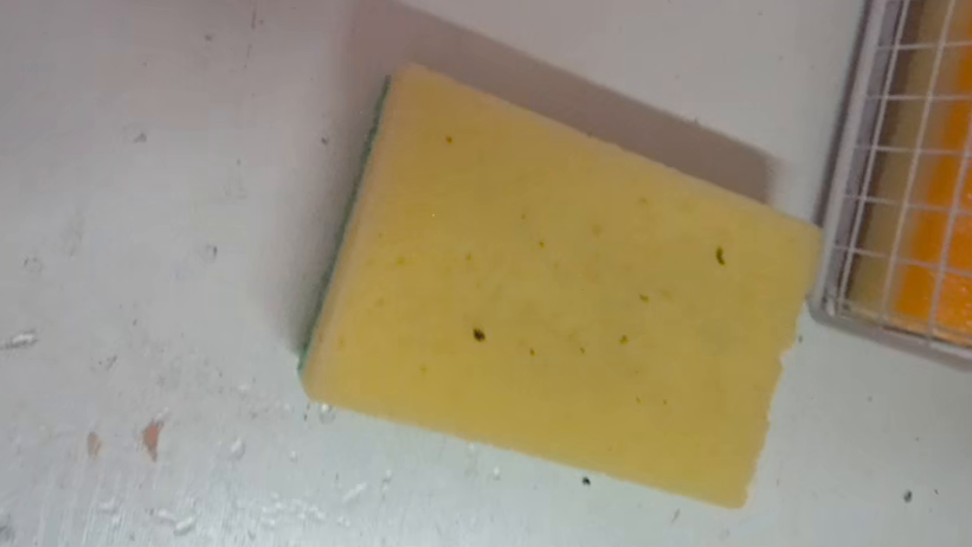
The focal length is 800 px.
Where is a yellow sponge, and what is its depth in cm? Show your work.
Pixel: (559, 306)
Opposite edges: (519, 448), (611, 146)
Size in pixels = √((611 − 519)² + (448 − 146)²) = 316 px
Physical size ≈ 6.8 cm
Depth = focal length × physical size ÷ size in pixels = 800 × 6.8 ÷ 316 = 17.2 cm
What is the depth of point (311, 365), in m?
0.169
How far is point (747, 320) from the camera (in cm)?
19.5
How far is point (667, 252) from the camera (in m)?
0.187
